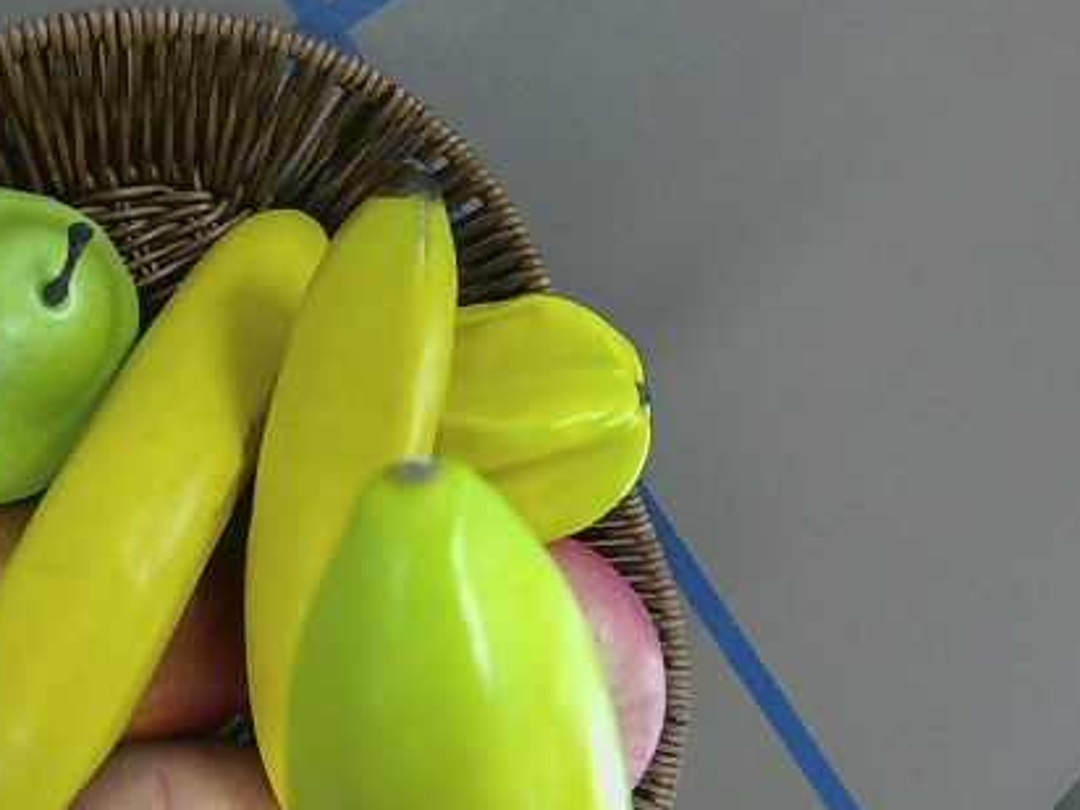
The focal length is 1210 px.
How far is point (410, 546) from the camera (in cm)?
11.6
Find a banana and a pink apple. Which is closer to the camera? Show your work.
Banana: pixel (95, 588), depth ≈ 25.1 cm
Pink apple: pixel (619, 617), depth ≈ 32.0 cm
Compare the depths: 25.1 < 32.0
Closer: banana
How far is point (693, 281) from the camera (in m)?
0.41
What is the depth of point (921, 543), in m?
0.44
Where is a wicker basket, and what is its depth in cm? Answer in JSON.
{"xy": [169, 119], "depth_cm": 32.7}
